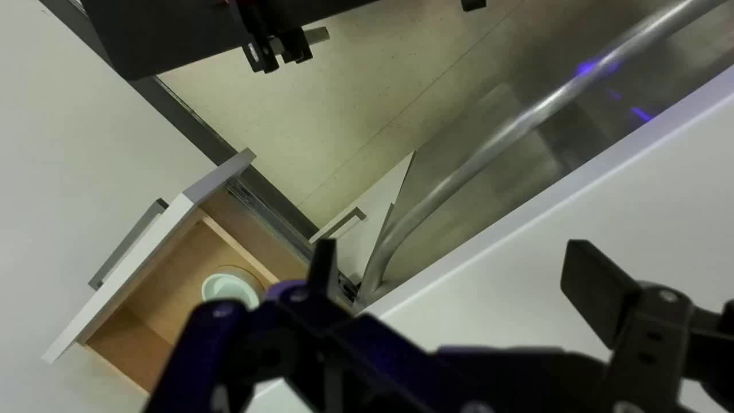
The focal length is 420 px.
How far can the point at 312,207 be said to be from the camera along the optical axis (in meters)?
1.506

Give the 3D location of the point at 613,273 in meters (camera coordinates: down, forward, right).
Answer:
(0.020, 0.130, 0.075)

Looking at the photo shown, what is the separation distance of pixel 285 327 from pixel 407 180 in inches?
33.70

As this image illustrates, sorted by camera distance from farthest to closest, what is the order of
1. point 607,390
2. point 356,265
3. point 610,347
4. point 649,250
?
point 356,265 → point 649,250 → point 610,347 → point 607,390

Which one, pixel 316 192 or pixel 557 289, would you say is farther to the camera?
pixel 316 192

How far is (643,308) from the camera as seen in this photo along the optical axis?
110 millimetres

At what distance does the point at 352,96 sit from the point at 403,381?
4.180 ft

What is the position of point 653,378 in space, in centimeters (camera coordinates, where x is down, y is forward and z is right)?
(3.2, 7.9, 5.3)

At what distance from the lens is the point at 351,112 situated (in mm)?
1319

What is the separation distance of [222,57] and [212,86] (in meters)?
0.105

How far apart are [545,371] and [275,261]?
508 millimetres

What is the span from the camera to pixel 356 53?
1234 millimetres

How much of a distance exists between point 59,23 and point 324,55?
0.808 m

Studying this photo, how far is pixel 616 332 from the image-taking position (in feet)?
0.420

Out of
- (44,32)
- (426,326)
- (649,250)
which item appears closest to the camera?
(649,250)

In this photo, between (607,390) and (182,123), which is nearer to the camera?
(607,390)

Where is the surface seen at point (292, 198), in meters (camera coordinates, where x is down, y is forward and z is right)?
(-0.035, 1.507, -0.281)

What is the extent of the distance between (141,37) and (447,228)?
416 millimetres

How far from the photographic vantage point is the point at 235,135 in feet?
4.733

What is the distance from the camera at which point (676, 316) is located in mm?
108

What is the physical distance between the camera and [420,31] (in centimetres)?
116.4

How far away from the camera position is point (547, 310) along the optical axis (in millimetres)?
377

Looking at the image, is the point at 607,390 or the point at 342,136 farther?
the point at 342,136
